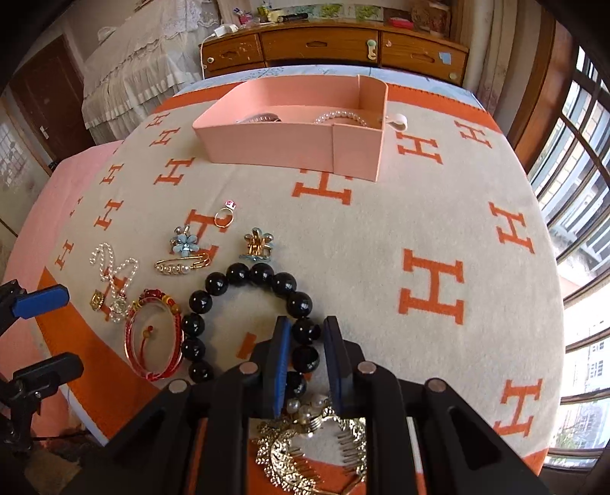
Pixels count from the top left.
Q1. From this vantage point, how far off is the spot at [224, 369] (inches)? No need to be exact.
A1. Maybe 5 in.

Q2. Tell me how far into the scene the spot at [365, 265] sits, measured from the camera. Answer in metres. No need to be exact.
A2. Somewhere near 0.14 m.

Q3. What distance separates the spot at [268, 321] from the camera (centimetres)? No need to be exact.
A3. It's 14 cm away.

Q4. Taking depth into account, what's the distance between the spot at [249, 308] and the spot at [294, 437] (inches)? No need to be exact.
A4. Best guess: 3 in.

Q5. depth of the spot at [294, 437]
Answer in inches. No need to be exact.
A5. Its depth is about 4 in.

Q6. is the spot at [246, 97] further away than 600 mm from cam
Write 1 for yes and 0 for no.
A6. 0

